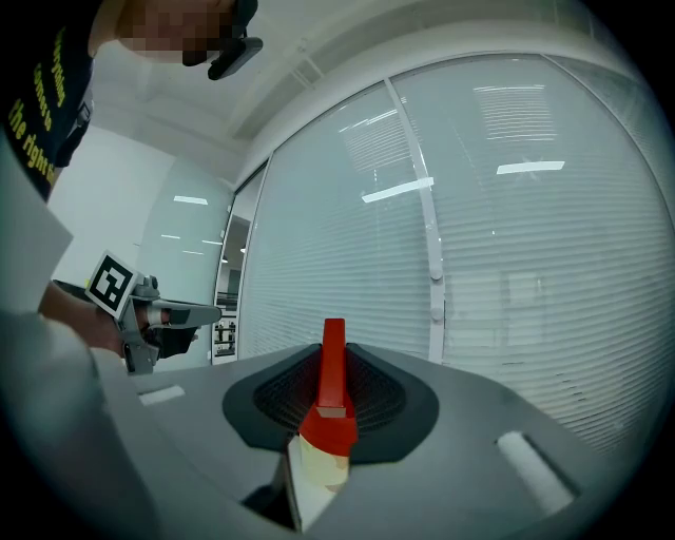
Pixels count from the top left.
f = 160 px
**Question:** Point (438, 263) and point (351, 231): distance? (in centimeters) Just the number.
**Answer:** 30.1

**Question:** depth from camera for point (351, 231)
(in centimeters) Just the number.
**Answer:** 54.8

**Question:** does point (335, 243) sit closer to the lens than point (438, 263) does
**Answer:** Nope

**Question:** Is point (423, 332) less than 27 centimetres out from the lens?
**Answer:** Nope

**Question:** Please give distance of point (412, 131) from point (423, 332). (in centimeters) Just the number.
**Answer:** 69.2

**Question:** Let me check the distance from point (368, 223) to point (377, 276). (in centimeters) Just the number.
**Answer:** 18.5

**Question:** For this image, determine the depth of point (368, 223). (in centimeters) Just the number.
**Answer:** 51.5

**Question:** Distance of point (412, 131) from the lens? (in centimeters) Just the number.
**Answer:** 45.6

